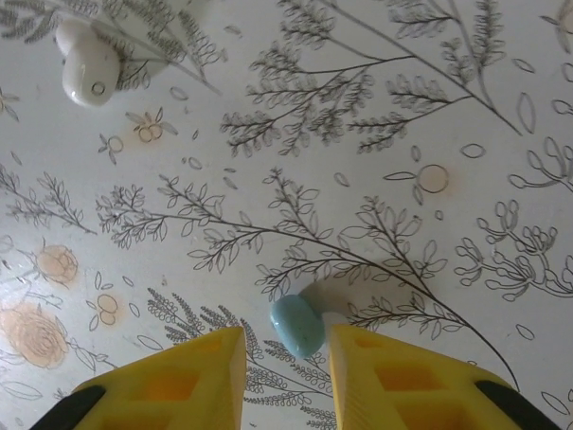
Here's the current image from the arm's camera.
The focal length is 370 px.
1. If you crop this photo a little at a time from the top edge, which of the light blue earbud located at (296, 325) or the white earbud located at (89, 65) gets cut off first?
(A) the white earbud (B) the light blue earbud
(A) the white earbud
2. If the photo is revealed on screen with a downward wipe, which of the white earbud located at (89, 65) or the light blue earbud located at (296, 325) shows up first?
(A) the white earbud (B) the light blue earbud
(A) the white earbud
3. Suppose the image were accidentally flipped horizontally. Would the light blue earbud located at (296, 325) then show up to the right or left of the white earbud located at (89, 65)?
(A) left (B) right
(A) left
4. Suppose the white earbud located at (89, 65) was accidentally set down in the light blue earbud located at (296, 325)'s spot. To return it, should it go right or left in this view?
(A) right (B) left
(B) left
